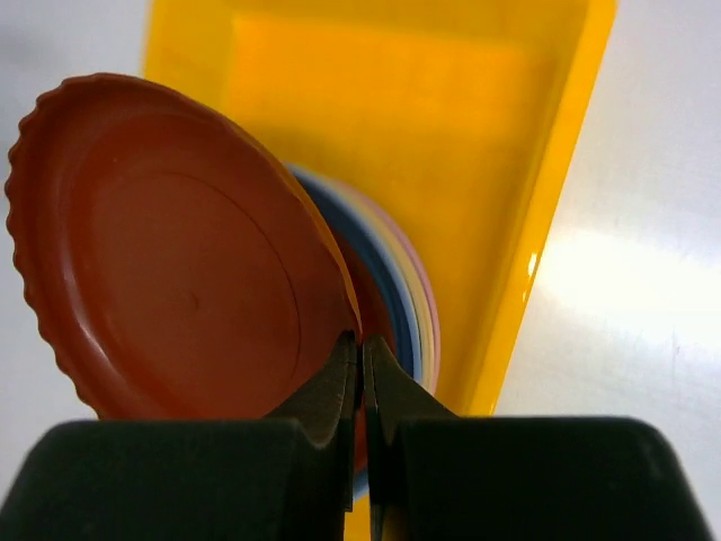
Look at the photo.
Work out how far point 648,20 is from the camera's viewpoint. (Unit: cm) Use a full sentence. The estimated depth of point 648,20 from the camera is 23.2 cm.
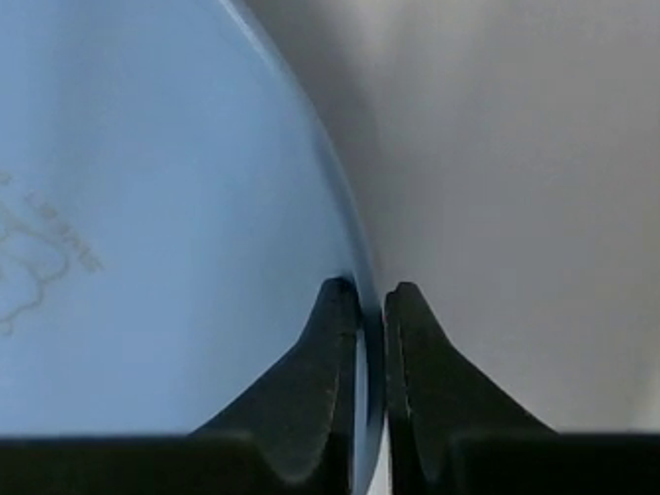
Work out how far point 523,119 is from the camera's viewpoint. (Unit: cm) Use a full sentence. The estimated depth of point 523,119 from the camera is 14.2 cm.
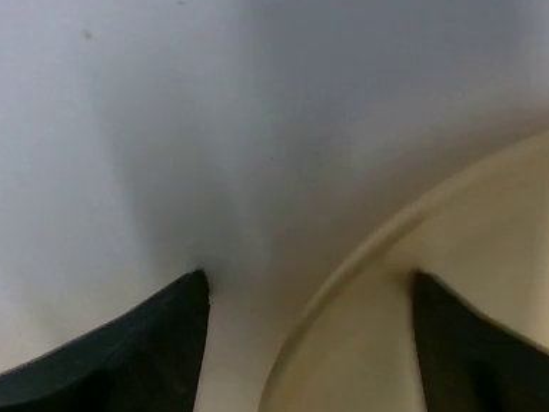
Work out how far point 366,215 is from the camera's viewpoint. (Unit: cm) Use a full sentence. The estimated depth of point 366,215 from the camera is 13.5 cm.
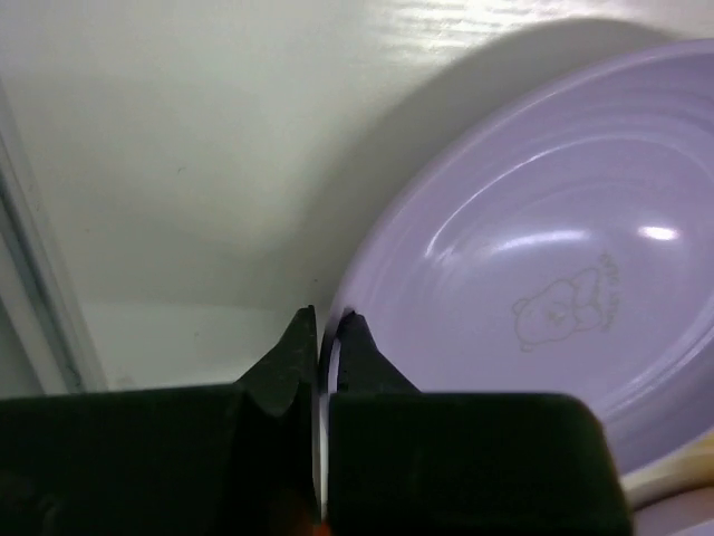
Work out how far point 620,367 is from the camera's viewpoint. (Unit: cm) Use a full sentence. The estimated depth of point 620,367 from the camera is 19.5 cm.
